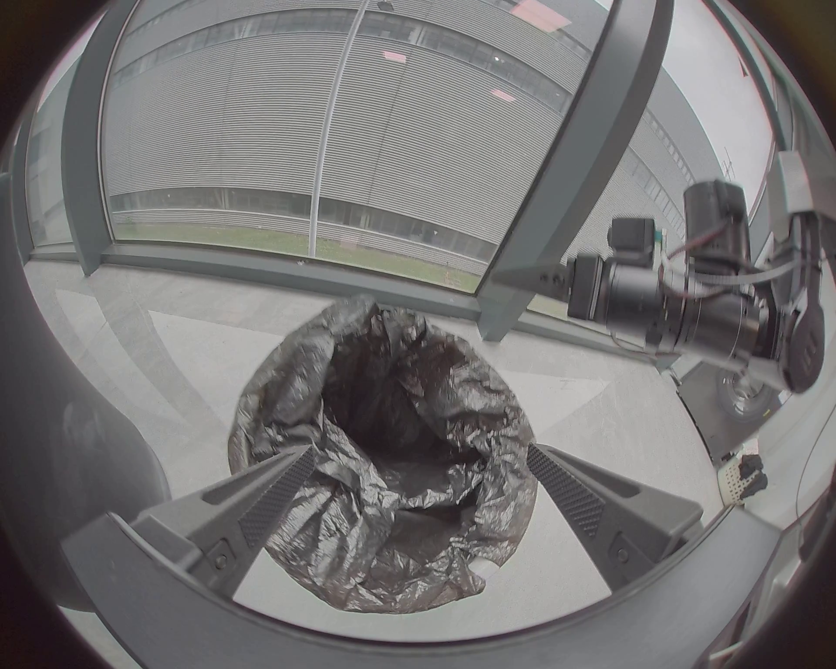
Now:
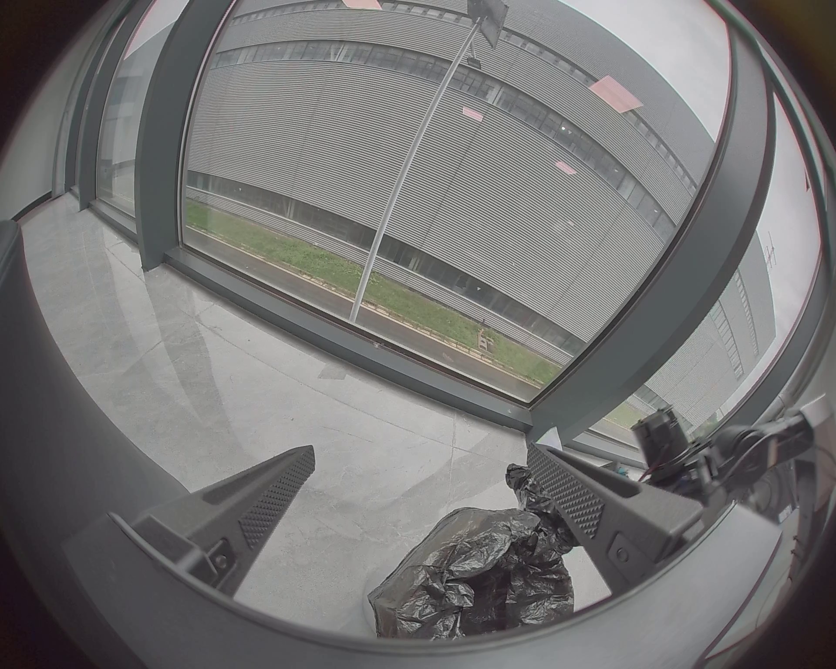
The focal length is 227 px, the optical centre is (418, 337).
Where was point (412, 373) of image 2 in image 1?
[342, 280]
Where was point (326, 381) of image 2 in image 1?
[259, 305]
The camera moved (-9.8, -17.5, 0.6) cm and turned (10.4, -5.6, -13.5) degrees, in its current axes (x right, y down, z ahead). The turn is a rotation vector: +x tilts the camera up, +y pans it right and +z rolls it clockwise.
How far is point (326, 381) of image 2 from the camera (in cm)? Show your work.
Match in image 1: (259, 305)
Lens distortion: too large to triangulate
Estimated depth: about 52.0 cm
